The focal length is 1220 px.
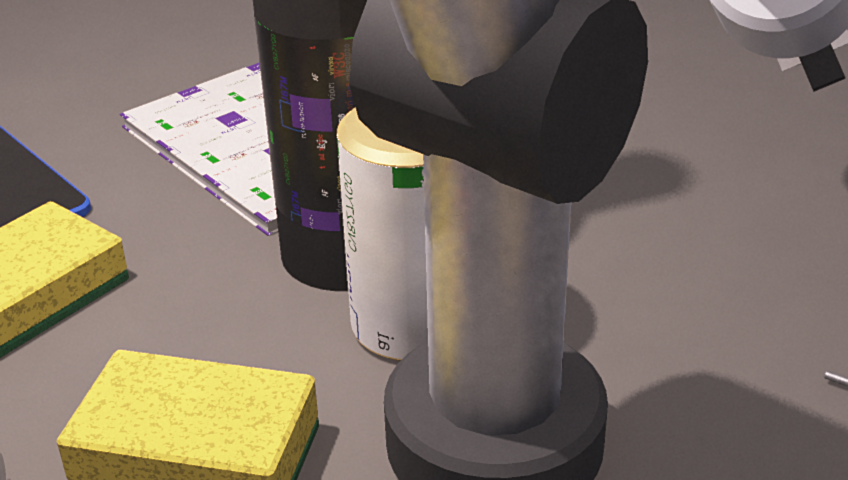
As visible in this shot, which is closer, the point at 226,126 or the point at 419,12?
the point at 419,12

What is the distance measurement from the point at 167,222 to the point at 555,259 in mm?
318

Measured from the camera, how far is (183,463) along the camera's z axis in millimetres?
517

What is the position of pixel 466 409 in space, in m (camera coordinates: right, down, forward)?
(0.018, 0.072, 0.516)

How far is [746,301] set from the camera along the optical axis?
64.8 centimetres

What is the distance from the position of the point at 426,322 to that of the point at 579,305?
0.320 ft

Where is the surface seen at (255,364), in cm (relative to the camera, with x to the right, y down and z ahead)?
(-8.5, 6.3, 61.5)

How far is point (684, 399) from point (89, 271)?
316 millimetres

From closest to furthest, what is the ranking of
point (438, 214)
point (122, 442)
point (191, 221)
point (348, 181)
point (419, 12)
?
1. point (419, 12)
2. point (438, 214)
3. point (122, 442)
4. point (348, 181)
5. point (191, 221)

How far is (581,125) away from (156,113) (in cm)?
45.1

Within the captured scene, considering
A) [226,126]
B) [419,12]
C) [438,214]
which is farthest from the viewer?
[226,126]

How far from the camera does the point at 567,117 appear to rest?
1.372ft

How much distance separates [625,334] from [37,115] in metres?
0.444

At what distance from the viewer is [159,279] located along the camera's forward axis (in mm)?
676

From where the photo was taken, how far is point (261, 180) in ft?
2.427

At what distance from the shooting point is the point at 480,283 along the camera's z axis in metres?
0.475

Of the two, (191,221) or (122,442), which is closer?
(122,442)

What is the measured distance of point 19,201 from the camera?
2.395 ft

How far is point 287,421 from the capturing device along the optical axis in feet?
1.752

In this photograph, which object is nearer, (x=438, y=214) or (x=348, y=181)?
(x=438, y=214)

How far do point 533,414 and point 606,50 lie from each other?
17.0cm

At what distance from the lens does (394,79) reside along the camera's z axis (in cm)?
43.6

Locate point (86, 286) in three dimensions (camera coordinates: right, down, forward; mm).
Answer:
(-181, 25, 652)
